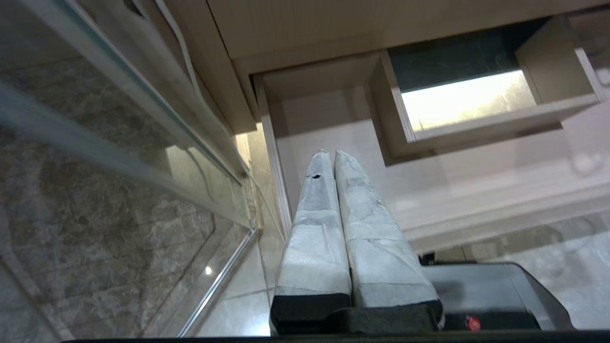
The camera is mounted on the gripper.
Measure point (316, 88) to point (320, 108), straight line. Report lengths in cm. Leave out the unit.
5.0
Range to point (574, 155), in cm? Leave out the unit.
71.9
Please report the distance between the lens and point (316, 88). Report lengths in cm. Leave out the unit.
70.1
